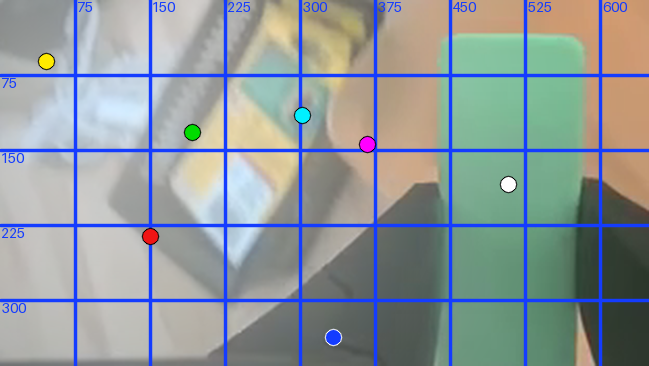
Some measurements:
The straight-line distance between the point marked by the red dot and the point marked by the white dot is 11 inches.
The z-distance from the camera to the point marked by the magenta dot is 14 inches.
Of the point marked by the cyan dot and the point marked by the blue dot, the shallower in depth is the point marked by the blue dot.
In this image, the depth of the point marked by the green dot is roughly 15 inches.
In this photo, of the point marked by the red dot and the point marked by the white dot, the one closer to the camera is the point marked by the white dot.
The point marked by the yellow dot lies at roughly 20 inches from the camera.
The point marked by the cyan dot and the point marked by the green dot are 3 inches apart.
